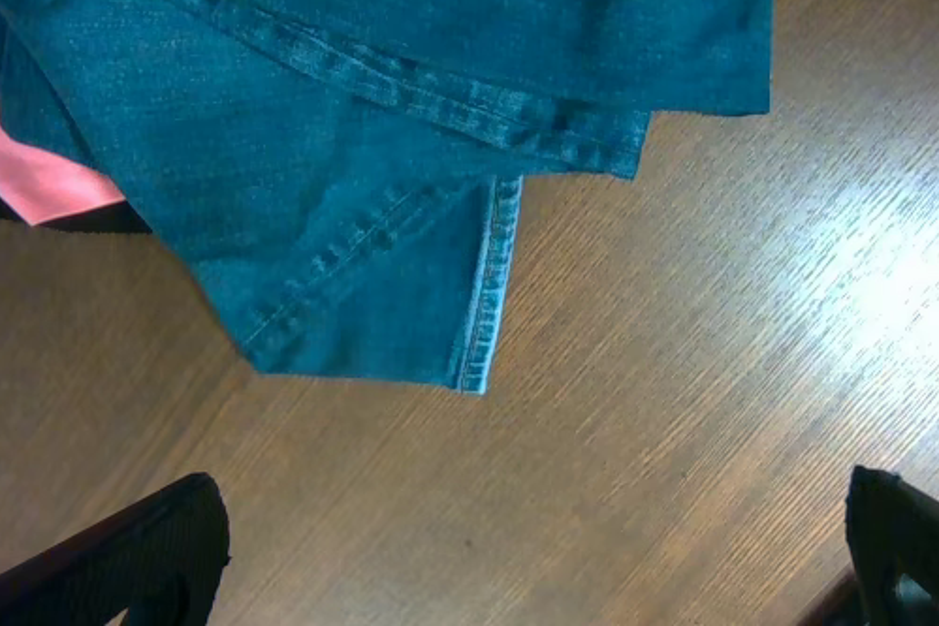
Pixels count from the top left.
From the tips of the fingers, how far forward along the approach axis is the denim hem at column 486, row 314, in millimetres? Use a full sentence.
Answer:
The remaining forward travel before the fingers are even with the denim hem at column 486, row 314 is 182 millimetres.
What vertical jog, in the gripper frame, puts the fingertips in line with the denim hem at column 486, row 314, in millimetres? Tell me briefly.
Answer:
It's 60 millimetres down in the gripper's frame.
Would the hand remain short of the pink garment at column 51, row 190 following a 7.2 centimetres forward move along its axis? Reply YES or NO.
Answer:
YES
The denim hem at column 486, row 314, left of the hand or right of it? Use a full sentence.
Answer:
To bring the tool in line with the denim hem at column 486, row 314, nudge it left.
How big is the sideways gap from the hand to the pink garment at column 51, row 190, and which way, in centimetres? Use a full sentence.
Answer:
Relative to the jaws, the side-to-side position of the pink garment at column 51, row 190 is 18.3 centimetres left.
